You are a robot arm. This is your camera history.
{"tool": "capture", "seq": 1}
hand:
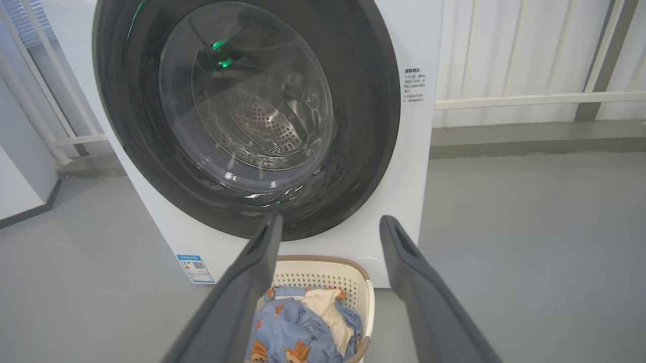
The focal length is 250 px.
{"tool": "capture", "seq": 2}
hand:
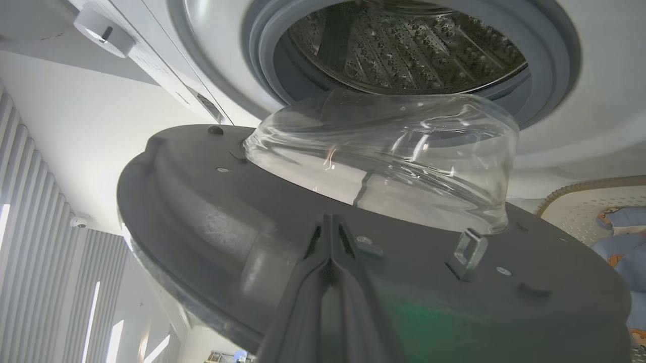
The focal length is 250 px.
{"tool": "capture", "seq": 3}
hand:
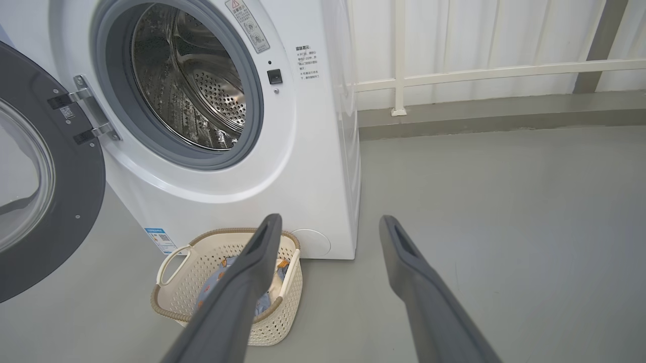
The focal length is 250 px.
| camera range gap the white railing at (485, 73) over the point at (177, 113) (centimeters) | 48.7 |
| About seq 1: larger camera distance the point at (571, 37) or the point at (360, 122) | point at (571, 37) |
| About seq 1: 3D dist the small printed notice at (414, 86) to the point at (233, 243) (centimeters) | 48.0 |
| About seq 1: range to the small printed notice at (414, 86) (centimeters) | 35.9 |
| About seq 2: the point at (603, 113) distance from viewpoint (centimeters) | 22.4 |
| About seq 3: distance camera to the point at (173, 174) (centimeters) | 56.6 |
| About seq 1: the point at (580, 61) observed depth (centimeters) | 101.6 |
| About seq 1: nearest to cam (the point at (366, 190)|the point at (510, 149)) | point at (366, 190) |
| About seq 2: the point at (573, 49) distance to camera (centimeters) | 15.9 |
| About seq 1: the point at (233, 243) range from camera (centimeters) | 56.7 |
